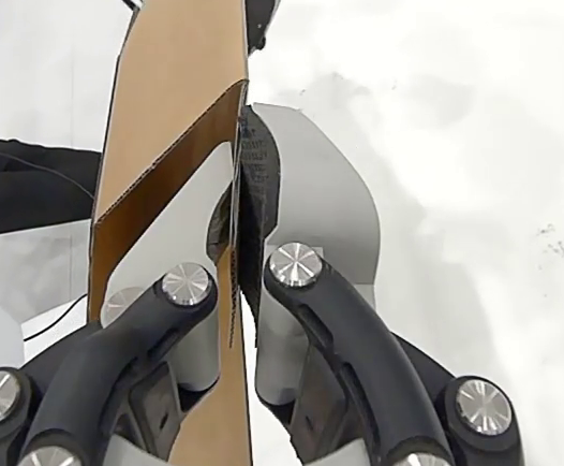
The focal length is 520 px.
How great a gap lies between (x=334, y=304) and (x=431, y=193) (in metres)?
0.343

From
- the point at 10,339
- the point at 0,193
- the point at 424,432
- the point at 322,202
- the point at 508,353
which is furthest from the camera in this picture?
the point at 0,193

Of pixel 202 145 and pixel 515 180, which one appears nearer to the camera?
pixel 202 145

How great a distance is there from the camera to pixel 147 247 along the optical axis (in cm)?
10.1

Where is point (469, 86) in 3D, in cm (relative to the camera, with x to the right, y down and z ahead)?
(15.8, -12.4, 42.9)

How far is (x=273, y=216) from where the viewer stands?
4.26 inches

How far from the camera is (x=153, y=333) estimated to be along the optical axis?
0.082 m

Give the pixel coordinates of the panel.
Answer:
(176,54)

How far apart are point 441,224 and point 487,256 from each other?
1.61 inches

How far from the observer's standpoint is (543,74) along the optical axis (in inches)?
15.88

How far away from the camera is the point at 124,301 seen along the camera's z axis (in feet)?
0.295

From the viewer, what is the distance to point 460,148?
1.356ft

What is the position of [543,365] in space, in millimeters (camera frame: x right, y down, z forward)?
(160, 81, 338)

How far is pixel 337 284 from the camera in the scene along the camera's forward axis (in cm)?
9.0

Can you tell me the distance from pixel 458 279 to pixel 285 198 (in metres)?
0.300

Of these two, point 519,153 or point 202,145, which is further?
point 519,153

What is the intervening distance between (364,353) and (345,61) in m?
0.458

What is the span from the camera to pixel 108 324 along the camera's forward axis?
0.085 metres
